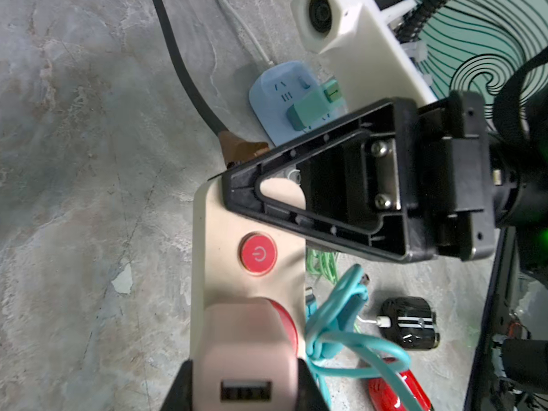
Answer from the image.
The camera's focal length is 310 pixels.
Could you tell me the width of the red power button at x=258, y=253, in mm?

16 mm.

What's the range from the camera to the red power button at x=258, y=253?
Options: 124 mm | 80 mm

124 mm

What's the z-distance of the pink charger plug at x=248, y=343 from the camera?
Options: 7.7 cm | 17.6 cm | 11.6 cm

7.7 cm

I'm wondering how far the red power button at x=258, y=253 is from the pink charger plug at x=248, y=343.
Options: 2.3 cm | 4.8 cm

4.8 cm

